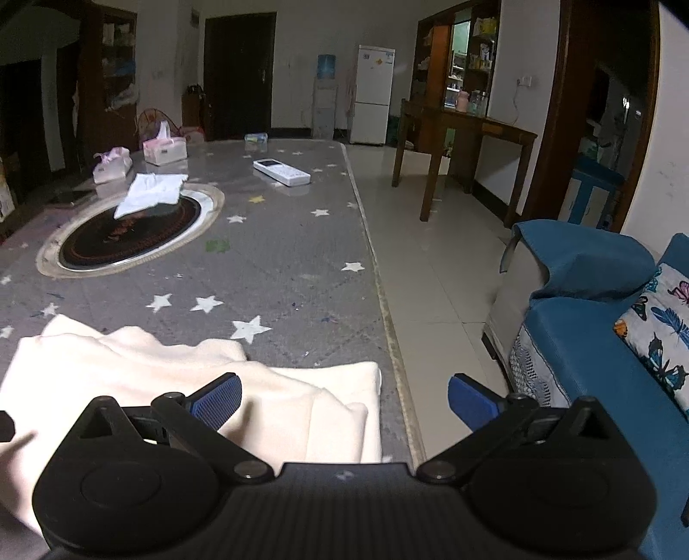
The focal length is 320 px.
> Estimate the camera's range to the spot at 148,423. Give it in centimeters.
Roughly 7.7 cm from the viewpoint.
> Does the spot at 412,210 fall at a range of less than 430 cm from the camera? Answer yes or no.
Yes.
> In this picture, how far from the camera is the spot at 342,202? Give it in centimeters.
I'd say 46.2 cm.
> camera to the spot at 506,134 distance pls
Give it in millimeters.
About 1734 mm.
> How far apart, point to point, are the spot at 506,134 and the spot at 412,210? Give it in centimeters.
Approximately 90.3 cm.
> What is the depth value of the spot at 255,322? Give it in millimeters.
Roughly 246 mm from the viewpoint.
